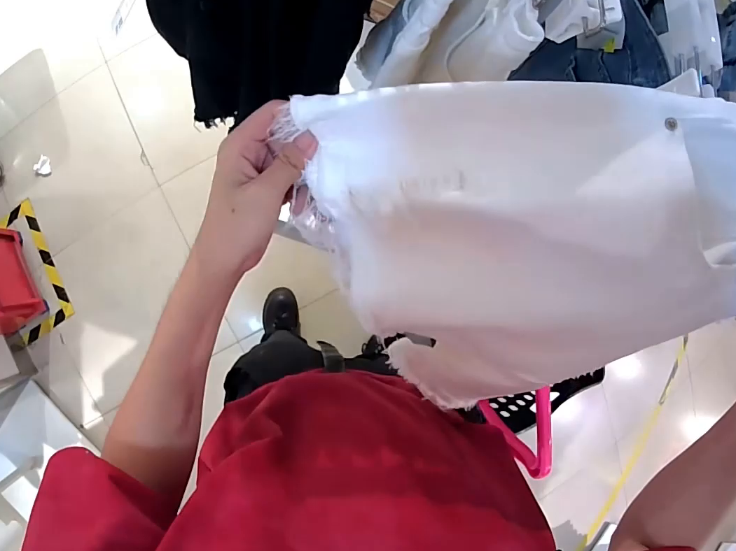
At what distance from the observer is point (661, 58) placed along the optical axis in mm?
246

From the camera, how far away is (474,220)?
24.1 cm

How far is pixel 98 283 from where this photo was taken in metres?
1.30

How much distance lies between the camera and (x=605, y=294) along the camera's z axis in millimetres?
230

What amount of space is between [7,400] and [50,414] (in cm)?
21.2

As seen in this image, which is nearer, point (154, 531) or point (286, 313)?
point (154, 531)

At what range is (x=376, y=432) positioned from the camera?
35.6cm

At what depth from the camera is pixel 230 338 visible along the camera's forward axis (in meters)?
1.38

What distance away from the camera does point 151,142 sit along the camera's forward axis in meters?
1.33

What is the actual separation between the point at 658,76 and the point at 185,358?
16.75 inches

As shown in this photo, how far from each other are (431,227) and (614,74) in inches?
9.55

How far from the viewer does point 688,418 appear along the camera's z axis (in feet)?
5.96

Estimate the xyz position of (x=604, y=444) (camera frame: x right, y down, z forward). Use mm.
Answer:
(1083, 726, 1611)

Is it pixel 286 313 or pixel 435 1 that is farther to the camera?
pixel 286 313

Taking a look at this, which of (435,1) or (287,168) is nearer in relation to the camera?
(435,1)

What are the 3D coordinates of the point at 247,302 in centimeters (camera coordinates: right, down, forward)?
(-39.0, 8.5, 135.2)

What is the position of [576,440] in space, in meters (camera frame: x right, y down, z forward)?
(0.893, 0.668, 1.558)

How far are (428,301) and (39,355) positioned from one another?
1633mm

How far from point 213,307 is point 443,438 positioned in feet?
0.79

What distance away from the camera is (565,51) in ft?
1.27

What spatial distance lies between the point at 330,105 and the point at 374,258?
102 millimetres
